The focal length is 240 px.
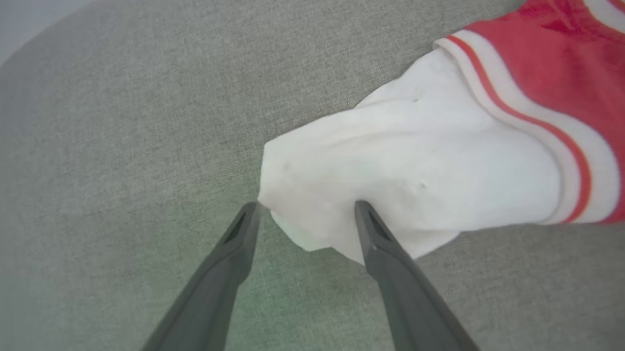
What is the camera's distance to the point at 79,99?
160mm

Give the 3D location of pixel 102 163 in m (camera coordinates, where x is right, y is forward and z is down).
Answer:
(-0.136, 0.153, -0.004)

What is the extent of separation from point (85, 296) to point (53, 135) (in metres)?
0.112

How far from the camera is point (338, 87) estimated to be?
0.138 meters

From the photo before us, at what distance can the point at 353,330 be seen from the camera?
0.439 feet

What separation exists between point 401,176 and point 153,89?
0.530ft

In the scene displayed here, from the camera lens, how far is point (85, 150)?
15.6 cm

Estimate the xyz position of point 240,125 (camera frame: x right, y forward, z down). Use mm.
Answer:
(-42, 143, -26)

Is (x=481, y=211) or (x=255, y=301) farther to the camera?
(x=255, y=301)

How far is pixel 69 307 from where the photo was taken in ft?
0.475

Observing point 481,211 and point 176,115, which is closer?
point 481,211

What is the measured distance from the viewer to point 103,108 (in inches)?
6.19

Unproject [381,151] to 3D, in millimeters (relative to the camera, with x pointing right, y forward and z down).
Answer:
(34, 116, -8)

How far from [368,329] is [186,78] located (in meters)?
0.187

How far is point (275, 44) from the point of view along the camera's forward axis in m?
0.148

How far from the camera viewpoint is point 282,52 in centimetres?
14.6

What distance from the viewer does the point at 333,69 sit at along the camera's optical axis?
14.0 centimetres

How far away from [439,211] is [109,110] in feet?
0.684

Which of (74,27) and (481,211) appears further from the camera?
(74,27)

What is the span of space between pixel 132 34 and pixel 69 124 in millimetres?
76
